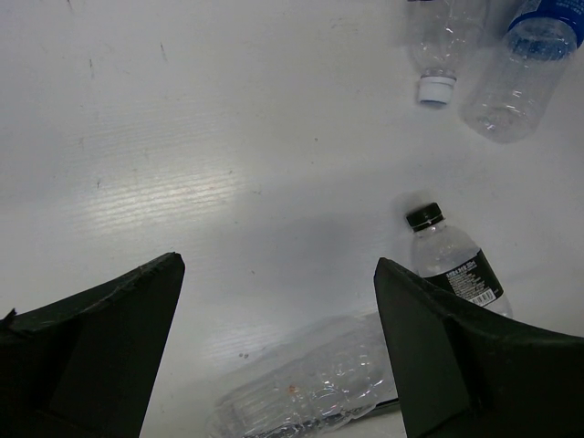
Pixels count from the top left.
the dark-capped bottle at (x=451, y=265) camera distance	32.0 cm
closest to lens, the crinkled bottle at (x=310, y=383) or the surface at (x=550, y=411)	The surface at (x=550, y=411)
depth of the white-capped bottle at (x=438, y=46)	35.4 cm
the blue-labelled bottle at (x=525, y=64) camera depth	36.8 cm
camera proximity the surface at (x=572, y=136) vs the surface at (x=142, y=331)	The surface at (x=142, y=331)
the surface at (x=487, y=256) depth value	37.8 cm
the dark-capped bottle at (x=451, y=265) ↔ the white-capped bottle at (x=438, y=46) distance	21.6 cm
